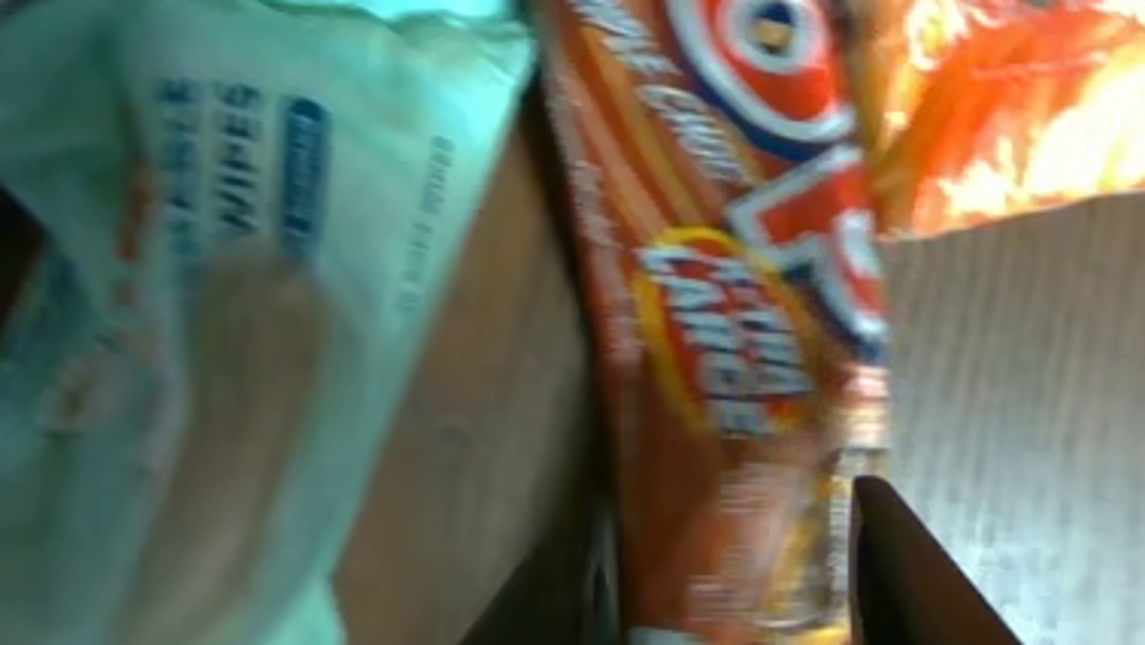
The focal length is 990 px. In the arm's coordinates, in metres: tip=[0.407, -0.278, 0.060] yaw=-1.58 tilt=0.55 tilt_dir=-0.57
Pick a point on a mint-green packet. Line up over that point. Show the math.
Mint-green packet: pixel (231, 104)
Where the gripper would land: (584, 447)
Offset right in the image ≈ -0.047 m
Offset up in the image ≈ 0.047 m
Image right, in the arm's axes = (cos(yaw), sin(yaw)) = (cos(-1.58), sin(-1.58)) = (-0.009, -1.000)
Image up, in the arm's axes = (-sin(yaw), cos(yaw)) = (1.000, -0.009)
Move = offset right × image right + offset up × image up = -0.047 × (-0.009, -1.000) + 0.047 × (1.000, -0.009) = (0.047, 0.047) m
New position = tip + move = (0.407, -0.278) + (0.047, 0.047) = (0.454, -0.231) m
Length of the move = √(0.047² + 0.047²) = 0.066 m
Lined up to begin with (within 0.02 m)? 0.066 ≥ 0.02, so no
